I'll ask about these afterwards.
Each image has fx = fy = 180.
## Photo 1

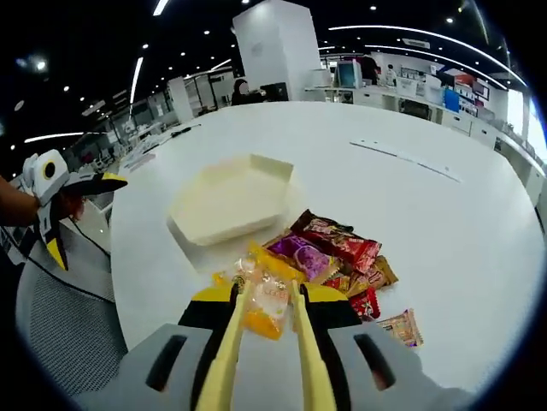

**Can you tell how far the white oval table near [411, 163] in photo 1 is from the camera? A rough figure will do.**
The camera is separated from the white oval table near [411, 163] in photo 1 by 30cm.

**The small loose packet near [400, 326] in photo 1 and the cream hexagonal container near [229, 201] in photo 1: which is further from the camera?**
Out of the small loose packet near [400, 326] in photo 1 and the cream hexagonal container near [229, 201] in photo 1, the one further from the camera is the cream hexagonal container.

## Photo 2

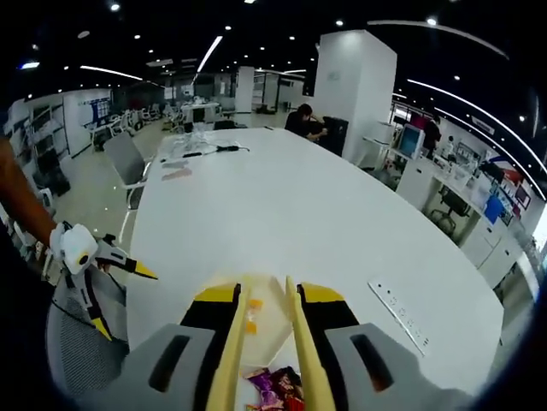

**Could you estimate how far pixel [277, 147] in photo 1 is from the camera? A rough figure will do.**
From where the picture was taken, pixel [277, 147] in photo 1 is about 45cm away.

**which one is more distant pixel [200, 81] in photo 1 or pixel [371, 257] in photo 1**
Between pixel [200, 81] in photo 1 and pixel [371, 257] in photo 1, the object deeper in the scene is pixel [200, 81] in photo 1.

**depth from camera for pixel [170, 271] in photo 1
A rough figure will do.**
The estimated depth of pixel [170, 271] in photo 1 from the camera is 20cm.

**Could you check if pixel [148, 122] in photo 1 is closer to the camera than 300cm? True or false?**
False

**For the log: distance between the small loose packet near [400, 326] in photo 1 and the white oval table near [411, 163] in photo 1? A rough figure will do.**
As the crow flies, the small loose packet near [400, 326] in photo 1 to the white oval table near [411, 163] in photo 1 is 34cm.

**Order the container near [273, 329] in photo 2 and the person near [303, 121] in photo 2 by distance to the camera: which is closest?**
Depth-wise, of the container near [273, 329] in photo 2 and the person near [303, 121] in photo 2, the nearer is the container.

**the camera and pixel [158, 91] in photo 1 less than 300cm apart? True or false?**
False

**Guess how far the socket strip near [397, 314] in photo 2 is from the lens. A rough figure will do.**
The camera is separated from the socket strip near [397, 314] in photo 2 by 30cm.

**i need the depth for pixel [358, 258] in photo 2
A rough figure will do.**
The distance between the lens and pixel [358, 258] in photo 2 is 46cm.

